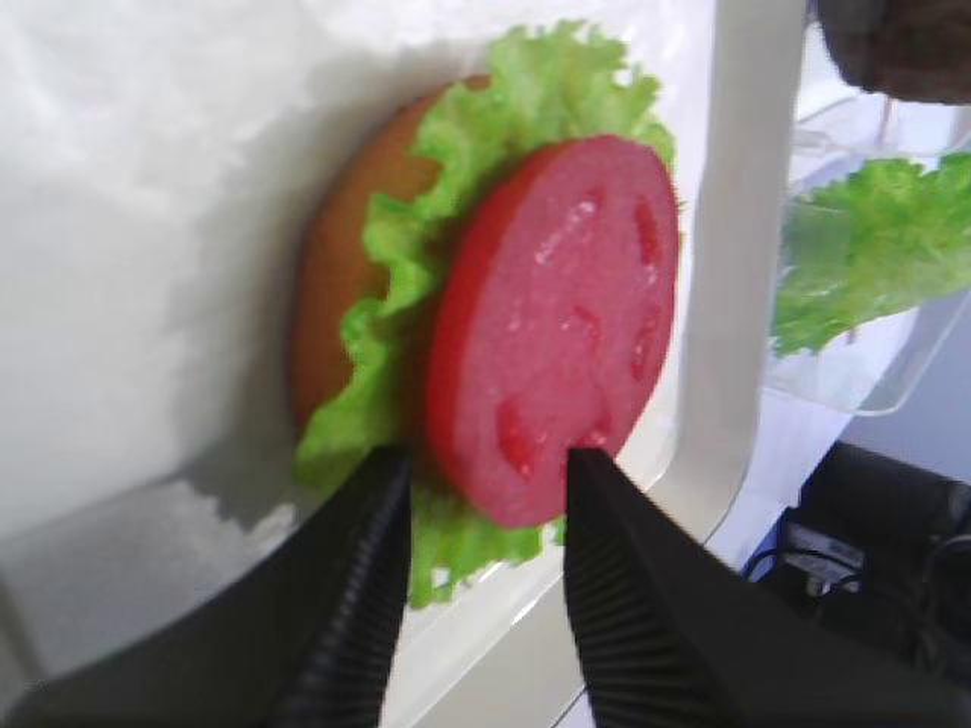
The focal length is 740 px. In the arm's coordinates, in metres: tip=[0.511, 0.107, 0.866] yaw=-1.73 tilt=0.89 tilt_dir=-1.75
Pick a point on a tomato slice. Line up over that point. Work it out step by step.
Tomato slice: pixel (554, 326)
Spot straight below the gripper: (457, 484)
Error right in the picture ≈ 0.027 m
Error up in the picture ≈ 0.021 m
Picture right, in the arm's axes = (cos(yaw), sin(yaw)) = (cos(-1.73), sin(-1.73)) = (-0.159, -0.987)
Picture up, in the arm's axes = (-sin(yaw), cos(yaw)) = (0.987, -0.159)
Move = error right × picture right + error up × picture up = 0.027 × (-0.159, -0.987) + 0.021 × (0.987, -0.159) = (0.016, -0.030) m
Target = tip + move = (0.511, 0.107) + (0.016, -0.030) = (0.527, 0.077) m
Distance to move = √(0.016² + (-0.030)²) = 0.034 m
Lined up before moving (within 0.02 m)? 0.034 ≥ 0.02, so no
